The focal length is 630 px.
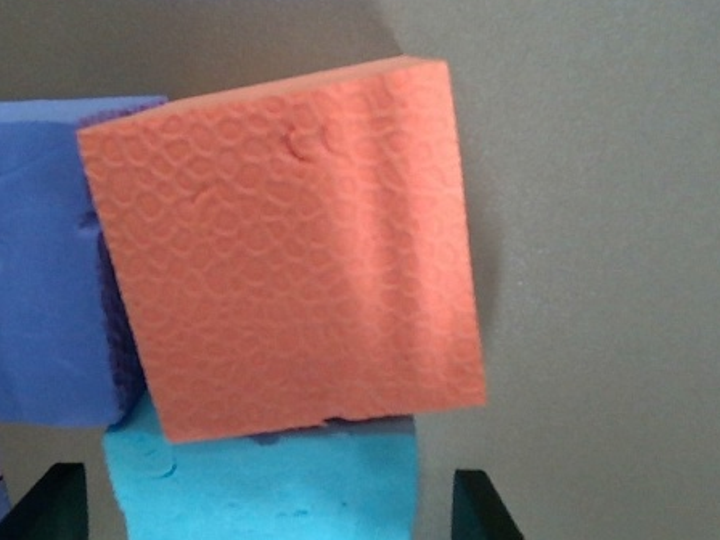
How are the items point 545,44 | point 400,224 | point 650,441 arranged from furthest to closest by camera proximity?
1. point 650,441
2. point 545,44
3. point 400,224

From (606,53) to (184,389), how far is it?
0.122 m

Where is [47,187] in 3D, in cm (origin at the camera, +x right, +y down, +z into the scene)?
(-5.2, -1.4, 10.0)

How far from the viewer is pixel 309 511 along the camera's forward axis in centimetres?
12.1

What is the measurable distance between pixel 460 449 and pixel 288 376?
0.308 feet

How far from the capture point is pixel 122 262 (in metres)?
0.101

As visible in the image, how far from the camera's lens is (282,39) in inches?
5.82

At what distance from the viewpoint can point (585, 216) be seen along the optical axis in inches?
6.43

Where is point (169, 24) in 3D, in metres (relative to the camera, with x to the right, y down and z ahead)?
(-0.046, -0.059, 0.146)

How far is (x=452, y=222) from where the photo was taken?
10.1cm

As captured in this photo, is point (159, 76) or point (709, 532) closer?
point (159, 76)

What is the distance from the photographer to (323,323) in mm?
105

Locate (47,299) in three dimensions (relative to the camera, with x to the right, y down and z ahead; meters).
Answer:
(-0.055, 0.005, 0.106)

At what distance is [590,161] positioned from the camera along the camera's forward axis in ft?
0.521

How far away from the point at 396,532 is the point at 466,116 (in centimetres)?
9.7

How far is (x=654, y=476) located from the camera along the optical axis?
0.188 metres

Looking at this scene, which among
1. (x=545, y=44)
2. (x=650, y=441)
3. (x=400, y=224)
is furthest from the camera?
(x=650, y=441)

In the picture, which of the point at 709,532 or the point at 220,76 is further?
the point at 709,532

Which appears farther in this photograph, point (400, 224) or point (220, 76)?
point (220, 76)

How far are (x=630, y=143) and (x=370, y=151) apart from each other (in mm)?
90

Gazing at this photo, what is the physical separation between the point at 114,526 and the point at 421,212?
0.157 metres

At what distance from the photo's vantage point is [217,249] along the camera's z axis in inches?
3.98

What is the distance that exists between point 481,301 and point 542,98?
54mm
